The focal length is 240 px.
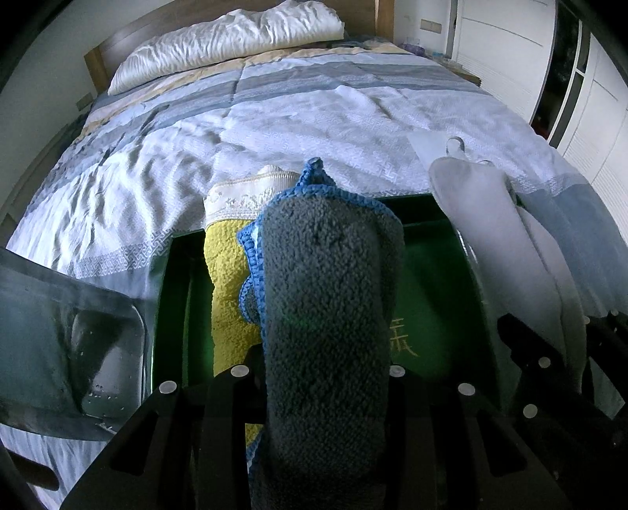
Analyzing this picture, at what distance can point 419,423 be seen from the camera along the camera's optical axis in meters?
0.051

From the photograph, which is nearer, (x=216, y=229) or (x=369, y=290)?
(x=369, y=290)

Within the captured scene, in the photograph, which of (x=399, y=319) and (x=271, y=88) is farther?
(x=271, y=88)

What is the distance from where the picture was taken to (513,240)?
0.101m

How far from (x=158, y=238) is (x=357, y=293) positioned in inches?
8.27

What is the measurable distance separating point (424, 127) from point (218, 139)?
11.29 inches

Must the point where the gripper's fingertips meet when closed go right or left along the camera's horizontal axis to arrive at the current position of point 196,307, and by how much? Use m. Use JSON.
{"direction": "left", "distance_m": 0.088}

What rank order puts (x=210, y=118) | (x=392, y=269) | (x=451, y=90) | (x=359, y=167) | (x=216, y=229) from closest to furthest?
(x=392, y=269) < (x=216, y=229) < (x=359, y=167) < (x=210, y=118) < (x=451, y=90)

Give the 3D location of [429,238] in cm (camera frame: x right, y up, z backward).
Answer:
(9.0, 2.1, -17.9)

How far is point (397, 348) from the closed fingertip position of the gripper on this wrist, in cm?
5.4

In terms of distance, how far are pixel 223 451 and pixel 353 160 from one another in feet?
0.824

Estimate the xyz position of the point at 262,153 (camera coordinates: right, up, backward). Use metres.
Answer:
(-0.063, 0.127, -0.249)

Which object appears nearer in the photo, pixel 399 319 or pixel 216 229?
pixel 216 229

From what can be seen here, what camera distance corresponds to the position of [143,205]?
0.722 feet

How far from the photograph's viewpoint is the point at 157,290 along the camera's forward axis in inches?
6.61

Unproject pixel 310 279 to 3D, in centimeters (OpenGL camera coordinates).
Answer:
(-0.2, -0.4, -6.3)

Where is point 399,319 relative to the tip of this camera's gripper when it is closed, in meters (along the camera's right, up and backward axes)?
(0.053, -0.001, -0.019)

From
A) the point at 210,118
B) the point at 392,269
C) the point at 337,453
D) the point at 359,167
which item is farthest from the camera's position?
the point at 210,118

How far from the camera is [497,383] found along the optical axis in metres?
0.118

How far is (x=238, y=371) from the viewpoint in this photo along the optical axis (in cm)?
7.6

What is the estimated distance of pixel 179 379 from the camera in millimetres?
128

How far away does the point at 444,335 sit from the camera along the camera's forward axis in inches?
5.54

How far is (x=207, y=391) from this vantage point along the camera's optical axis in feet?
0.206

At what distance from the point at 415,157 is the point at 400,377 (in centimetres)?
23.7

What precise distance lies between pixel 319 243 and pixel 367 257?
0.014m

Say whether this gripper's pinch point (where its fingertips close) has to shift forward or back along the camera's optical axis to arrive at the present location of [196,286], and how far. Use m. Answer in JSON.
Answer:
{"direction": "forward", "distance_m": 0.037}

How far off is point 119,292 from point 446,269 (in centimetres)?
28.6
